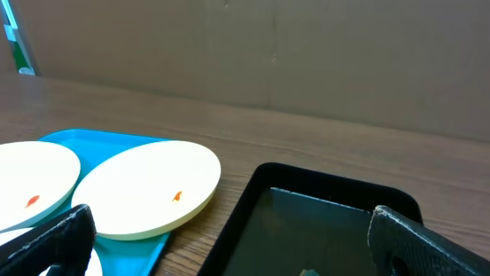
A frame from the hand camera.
The white round plate seen at 13,178 to the right of fingertips? Format: JSON
Answer: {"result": false}
As the frame is displayed, does the tray seen at 128,257 sit down or up from the white round plate seen at 13,178? Format: JSON
Answer: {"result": "down"}
Does the gripper move away from the tray seen at 128,257 when it travels right? Format: JSON
Answer: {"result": true}
